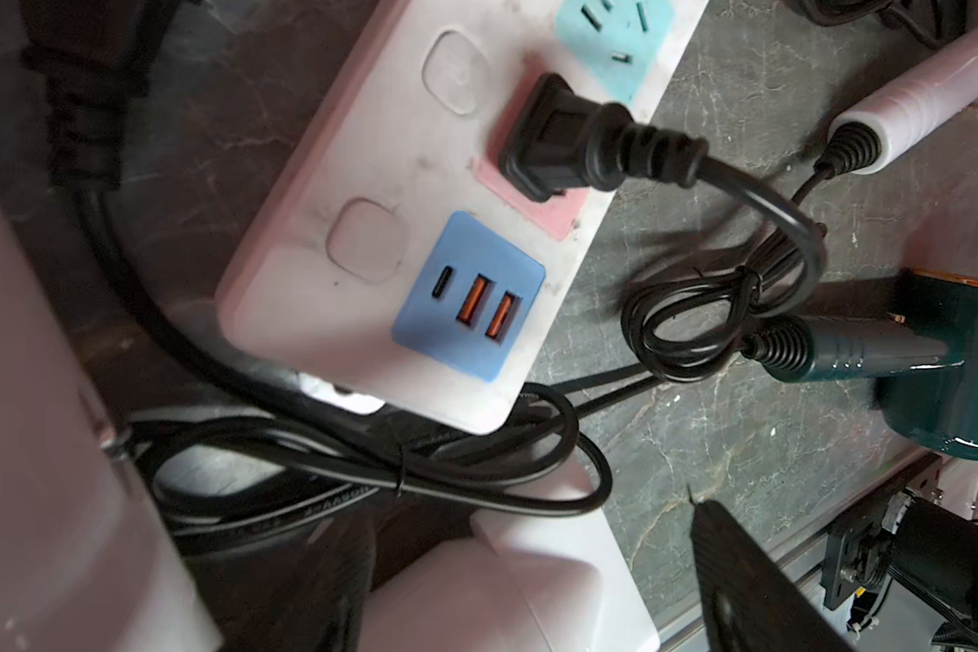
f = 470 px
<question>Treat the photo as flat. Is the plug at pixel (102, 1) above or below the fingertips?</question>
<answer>Above.</answer>
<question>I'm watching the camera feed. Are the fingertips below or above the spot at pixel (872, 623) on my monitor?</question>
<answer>Above.</answer>
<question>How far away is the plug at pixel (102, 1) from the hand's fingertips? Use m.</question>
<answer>0.12 m.</answer>
